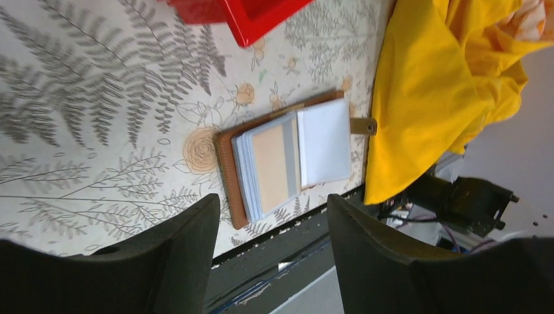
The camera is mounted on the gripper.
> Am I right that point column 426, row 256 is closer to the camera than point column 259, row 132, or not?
Yes.
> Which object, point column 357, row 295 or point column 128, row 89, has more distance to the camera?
It's point column 128, row 89.
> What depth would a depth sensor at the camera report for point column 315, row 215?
Depth: 36.9 cm.
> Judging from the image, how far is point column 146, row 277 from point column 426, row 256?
Roughly 6.4 cm.
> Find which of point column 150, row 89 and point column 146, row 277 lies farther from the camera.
The farther one is point column 150, row 89.
